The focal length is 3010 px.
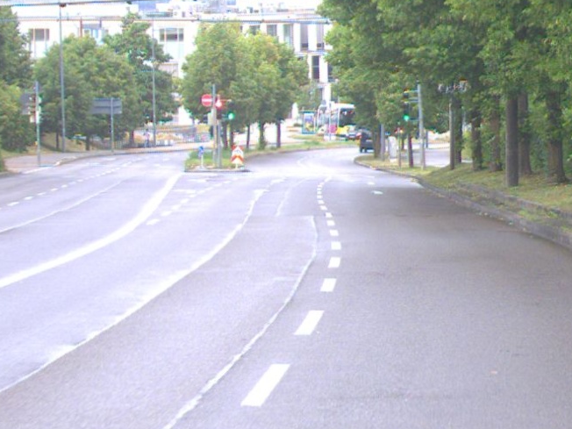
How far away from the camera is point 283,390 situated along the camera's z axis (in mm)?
17691

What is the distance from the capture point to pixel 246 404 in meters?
17.1

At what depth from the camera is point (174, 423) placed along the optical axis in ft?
52.2

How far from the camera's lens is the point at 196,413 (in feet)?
53.4
